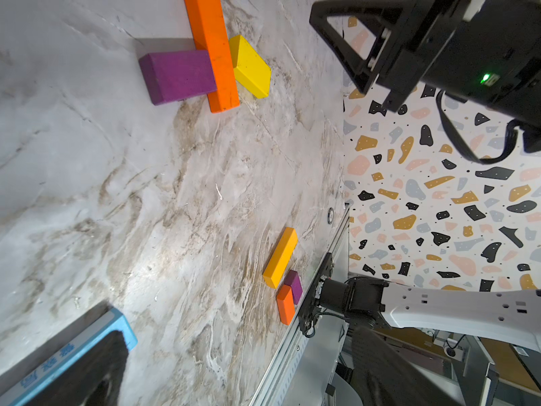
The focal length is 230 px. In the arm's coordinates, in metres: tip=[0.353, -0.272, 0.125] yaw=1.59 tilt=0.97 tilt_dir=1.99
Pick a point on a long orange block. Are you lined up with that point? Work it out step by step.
Long orange block: at (284, 296)
Going straight down, the gripper lands at: (114, 274)
Error right in the image ≈ 0.254 m
Error up in the image ≈ -0.120 m
Image right, in the arm's axes = (cos(yaw), sin(yaw)) = (cos(1.59), sin(1.59)) = (-0.019, 1.000)
Image up, in the arm's axes = (-sin(yaw), cos(yaw)) = (-1.000, -0.019)
Move = error right × image right + error up × image up = 0.254 × (-0.019, 1.000) + (-0.120) × (-1.000, -0.019) = (0.115, 0.256) m
Target = tip + move = (0.353, -0.272) + (0.115, 0.256) = (0.468, -0.016) m
Length of the move = √(0.115² + 0.256²) = 0.281 m
Lined up (within 0.02 m)? 0.281 ≥ 0.02, so no
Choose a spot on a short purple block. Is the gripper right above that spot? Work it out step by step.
Short purple block: at (179, 73)
Going straight down, the gripper lands at: (114, 274)
Error right in the image ≈ 0.048 m
Error up in the image ≈ 0.133 m
Image right, in the arm's axes = (cos(yaw), sin(yaw)) = (cos(1.59), sin(1.59)) = (-0.019, 1.000)
Image up, in the arm's axes = (-sin(yaw), cos(yaw)) = (-1.000, -0.019)
Move = error right × image right + error up × image up = 0.048 × (-0.019, 1.000) + 0.133 × (-1.000, -0.019) = (-0.134, 0.045) m
Target = tip + move = (0.353, -0.272) + (-0.134, 0.045) = (0.219, -0.227) m
Length of the move = √((-0.134)² + 0.045²) = 0.141 m
Lined up (within 0.02 m)? 0.141 ≥ 0.02, so no
